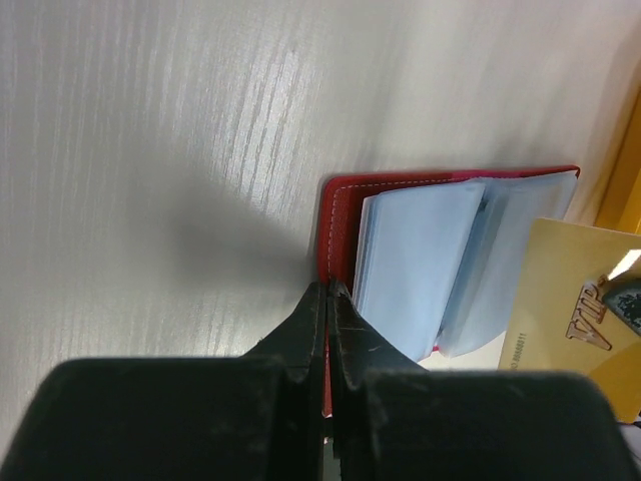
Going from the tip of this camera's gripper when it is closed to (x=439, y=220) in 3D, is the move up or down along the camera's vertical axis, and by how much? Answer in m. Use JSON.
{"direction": "up", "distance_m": 0.027}

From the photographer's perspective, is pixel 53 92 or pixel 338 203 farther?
pixel 338 203

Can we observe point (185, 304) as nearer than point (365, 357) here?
No

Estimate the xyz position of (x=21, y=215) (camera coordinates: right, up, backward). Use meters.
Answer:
(-0.072, 0.006, -0.091)

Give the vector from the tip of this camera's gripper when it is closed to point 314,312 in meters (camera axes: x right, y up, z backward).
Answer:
(-0.004, -0.001, 0.040)

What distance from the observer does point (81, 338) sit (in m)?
0.11

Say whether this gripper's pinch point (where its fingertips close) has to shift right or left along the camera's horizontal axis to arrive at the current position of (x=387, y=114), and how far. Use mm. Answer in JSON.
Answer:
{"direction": "right", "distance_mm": 20}

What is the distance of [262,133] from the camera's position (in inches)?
4.39

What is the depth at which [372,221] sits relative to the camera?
13.3 cm

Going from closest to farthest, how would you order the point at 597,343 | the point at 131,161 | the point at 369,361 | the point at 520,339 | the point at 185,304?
the point at 369,361, the point at 131,161, the point at 185,304, the point at 597,343, the point at 520,339

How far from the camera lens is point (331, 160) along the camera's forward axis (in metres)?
0.13

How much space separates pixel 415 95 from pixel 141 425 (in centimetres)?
12.8

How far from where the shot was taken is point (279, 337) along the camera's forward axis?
0.09m

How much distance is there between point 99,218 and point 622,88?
0.781 ft

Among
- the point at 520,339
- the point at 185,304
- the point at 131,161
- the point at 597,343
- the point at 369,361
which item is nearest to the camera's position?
the point at 369,361

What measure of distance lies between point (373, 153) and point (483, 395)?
0.11 metres

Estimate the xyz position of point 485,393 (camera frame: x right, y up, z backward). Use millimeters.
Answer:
(13, -12, -32)

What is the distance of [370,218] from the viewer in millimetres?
133

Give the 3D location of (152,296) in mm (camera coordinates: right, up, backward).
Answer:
(-52, -17, -117)

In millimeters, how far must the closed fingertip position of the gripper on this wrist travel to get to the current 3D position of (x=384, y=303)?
24

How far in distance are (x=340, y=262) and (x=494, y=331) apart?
12.4 centimetres

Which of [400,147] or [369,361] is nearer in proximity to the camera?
[369,361]

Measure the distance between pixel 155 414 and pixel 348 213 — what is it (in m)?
0.11

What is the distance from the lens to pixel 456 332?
196mm

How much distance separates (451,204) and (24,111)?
0.438 ft

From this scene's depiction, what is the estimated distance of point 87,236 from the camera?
10.0cm

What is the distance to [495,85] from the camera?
0.15 meters
